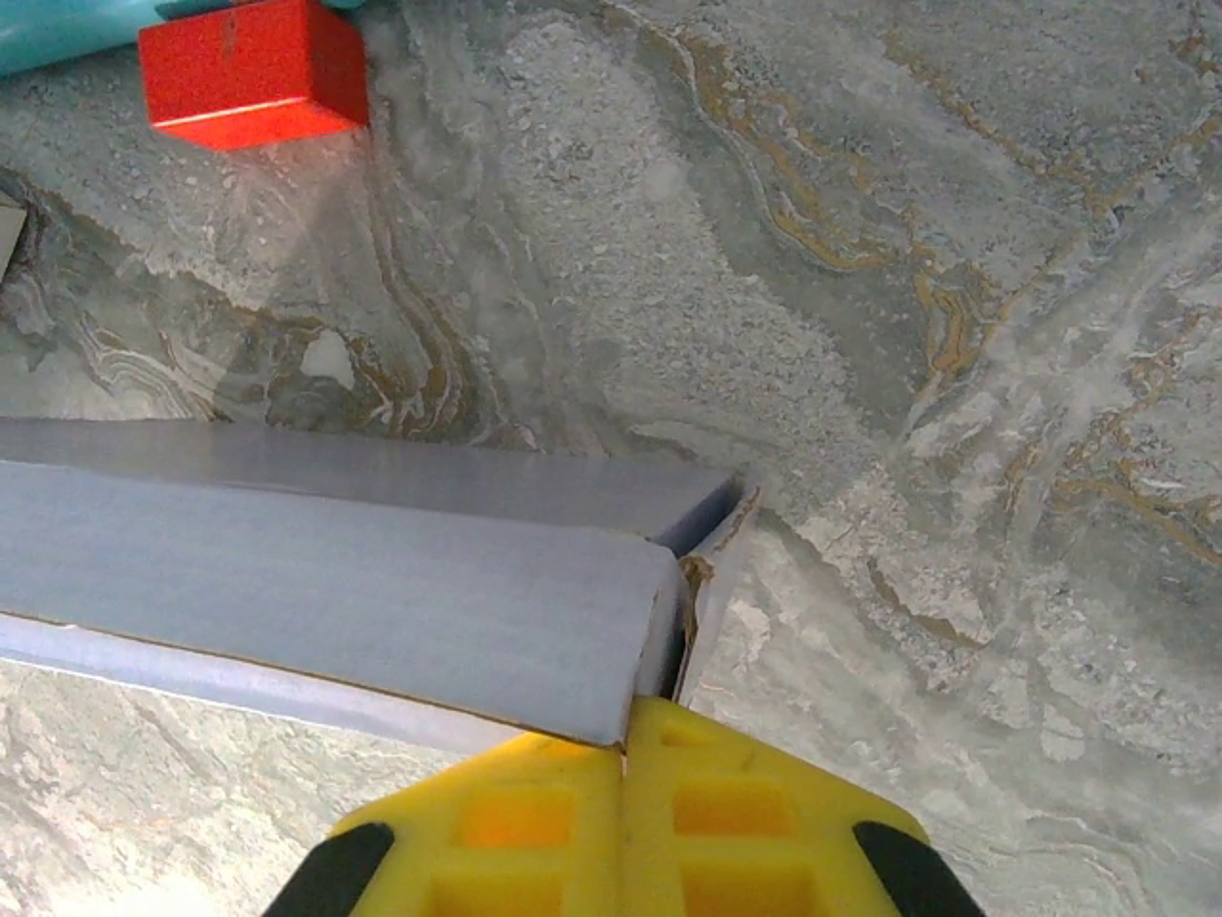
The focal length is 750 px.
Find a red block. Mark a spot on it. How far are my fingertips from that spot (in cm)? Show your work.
Where the fingertips would meet: pixel (622, 741), depth ~ 9.3 cm
Red block: pixel (252, 71), depth ~ 21.7 cm
Ahead = object depth - fingertip depth = 21.7 - 9.3 = 12.4 cm
Right of the fingertips ~ -10.7 cm
Down from the fingertips ~ -15.0 cm
Total distance = sqrt(ahead**2 + right**2 + down**2) = sqrt(12.4**2 + (-10.7)**2 + (-15.0)**2) = 22.2 cm
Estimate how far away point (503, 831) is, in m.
0.073
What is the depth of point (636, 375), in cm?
23.0
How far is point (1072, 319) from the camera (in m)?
0.198
